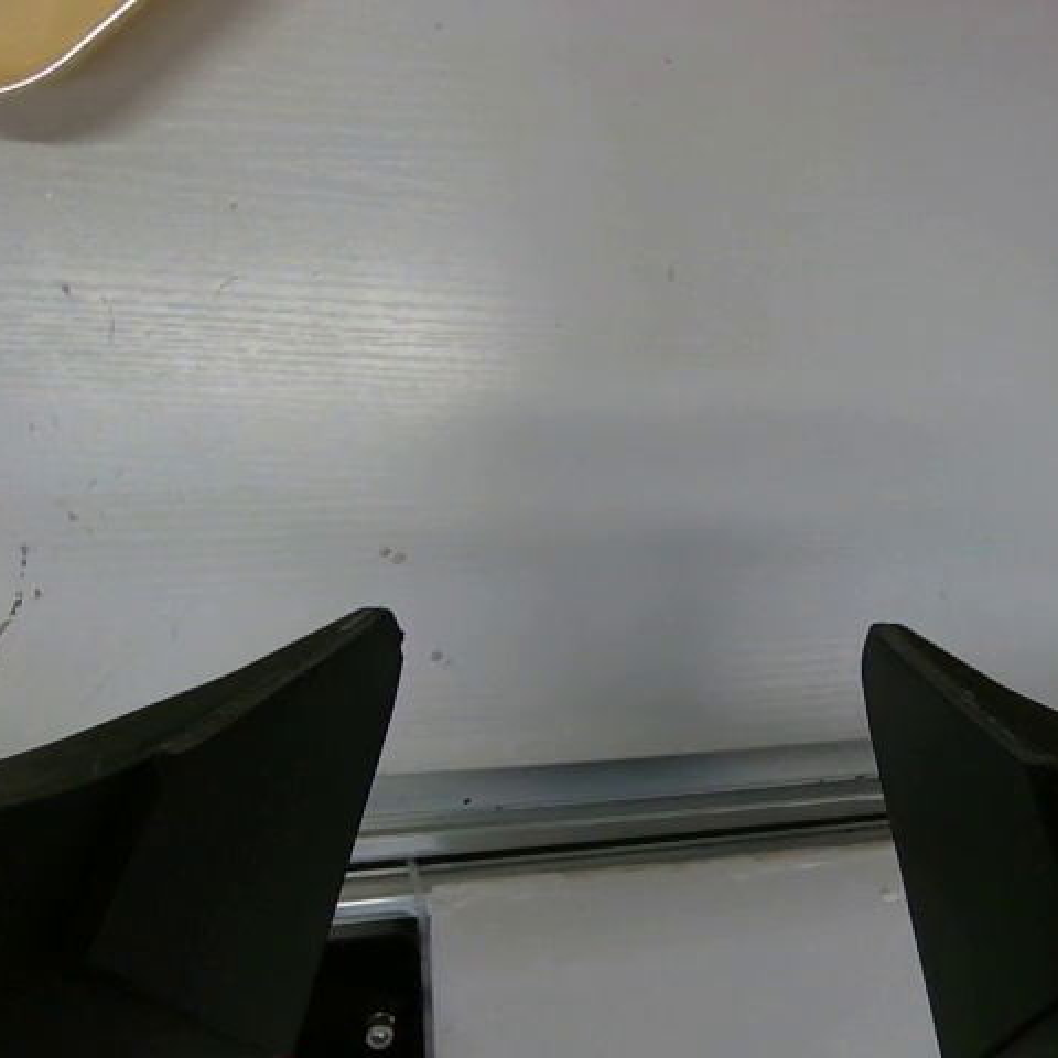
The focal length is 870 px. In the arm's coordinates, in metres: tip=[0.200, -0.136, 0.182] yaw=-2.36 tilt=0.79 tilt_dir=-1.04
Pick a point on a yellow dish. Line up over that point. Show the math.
Yellow dish: at (12, 42)
Going straight down, the gripper lands at: (535, 524)
Gap right in the image ≈ -0.155 m
Gap up in the image ≈ 0.150 m
Image right, in the arm's axes = (cos(yaw), sin(yaw)) = (cos(-2.36), sin(-2.36)) = (-0.710, -0.704)
Image up, in the arm's axes = (-sin(yaw), cos(yaw)) = (0.704, -0.710)
Move = gap right · image right + gap up · image up = -0.155 · (-0.710, -0.704) + 0.150 · (0.704, -0.710) = (0.216, 0.003) m
New position = tip + move = (0.200, -0.136) + (0.216, 0.003) = (0.416, -0.133) m
Distance to move = √(0.216² + 0.003²) = 0.216 m
Lined up before moving (within 0.02 m)? 0.216 ≥ 0.02, so no
